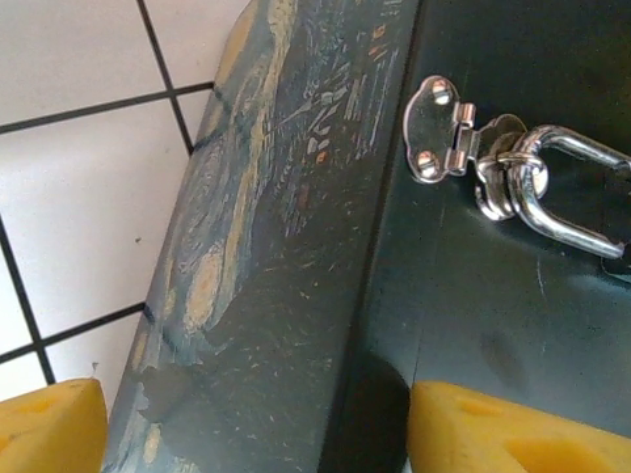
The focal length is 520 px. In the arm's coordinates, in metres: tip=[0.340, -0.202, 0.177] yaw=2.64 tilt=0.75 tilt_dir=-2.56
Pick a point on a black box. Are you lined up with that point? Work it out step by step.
Black box: pixel (512, 18)
Where the gripper would land if it went straight down: (109, 349)
Offset right in the picture ≈ 0.061 m
Offset up in the picture ≈ 0.085 m
Picture right, in the arm's axes = (cos(yaw), sin(yaw)) = (cos(2.64), sin(2.64)) = (-0.877, 0.481)
Picture up, in the arm's axes = (-sin(yaw), cos(yaw)) = (-0.481, -0.877)
Move = offset right * picture right + offset up * picture up = 0.061 * (-0.877, 0.481) + 0.085 * (-0.481, -0.877) = (-0.094, -0.045) m
New position = tip + move = (0.340, -0.202) + (-0.094, -0.045) = (0.246, -0.247) m
Length of the move = sqrt((-0.094)^2 + (-0.045)^2) = 0.104 m
Lined up (within 0.02 m)? 0.104 >= 0.02, so no
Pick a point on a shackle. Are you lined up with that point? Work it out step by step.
Shackle: pixel (577, 229)
Where the gripper would land if it went straight down: (109, 349)
Offset right in the picture ≈ 0.068 m
Offset up in the picture ≈ 0.034 m
Picture right, in the arm's axes = (cos(yaw), sin(yaw)) = (cos(2.64), sin(2.64)) = (-0.877, 0.481)
Picture up, in the arm's axes = (-sin(yaw), cos(yaw)) = (-0.481, -0.877)
Move = offset right * picture right + offset up * picture up = 0.068 * (-0.877, 0.481) + 0.034 * (-0.481, -0.877) = (-0.076, 0.003) m
New position = tip + move = (0.340, -0.202) + (-0.076, 0.003) = (0.264, -0.199) m
Length of the move = sqrt((-0.076)^2 + 0.003^2) = 0.076 m
Lined up (within 0.02 m)? 0.076 >= 0.02, so no
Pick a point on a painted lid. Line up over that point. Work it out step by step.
Painted lid: pixel (276, 228)
Where the gripper would land if it went straight down: (109, 349)
Offset right in the picture ≈ 0.020 m
Offset up in the picture ≈ 0.038 m
Picture right, in the arm's axes = (cos(yaw), sin(yaw)) = (cos(2.64), sin(2.64)) = (-0.877, 0.481)
Picture up, in the arm's axes = (-sin(yaw), cos(yaw)) = (-0.481, -0.877)
Move = offset right * picture right + offset up * picture up = 0.020 * (-0.877, 0.481) + 0.038 * (-0.481, -0.877) = (-0.036, -0.024) m
New position = tip + move = (0.340, -0.202) + (-0.036, -0.024) = (0.304, -0.226) m
Length of the move = sqrt((-0.036)^2 + (-0.024)^2) = 0.043 m
Lined up before the move (within 0.02 m)? 0.043 >= 0.02, so no
